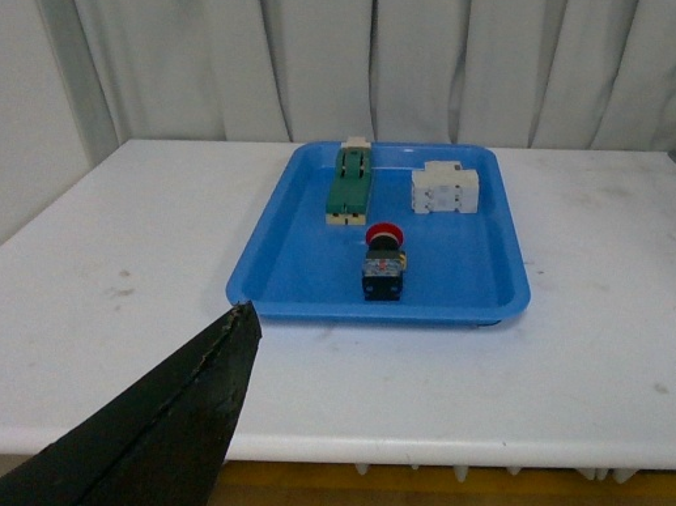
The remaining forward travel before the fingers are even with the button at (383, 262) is 30.7 cm.
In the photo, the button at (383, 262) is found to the left of the gripper.
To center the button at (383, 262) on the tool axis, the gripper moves 3.5 cm left and 21.8 cm down.
